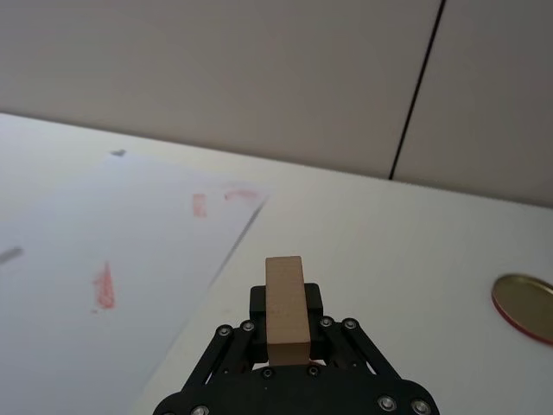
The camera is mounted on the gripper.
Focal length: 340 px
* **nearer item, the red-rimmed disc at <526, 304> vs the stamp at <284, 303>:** the stamp
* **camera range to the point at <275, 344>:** 14.0 cm
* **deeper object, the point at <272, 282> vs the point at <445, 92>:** the point at <445, 92>
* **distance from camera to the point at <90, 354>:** 22.1 cm
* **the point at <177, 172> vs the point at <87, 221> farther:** the point at <177, 172>
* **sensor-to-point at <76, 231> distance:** 31.3 cm
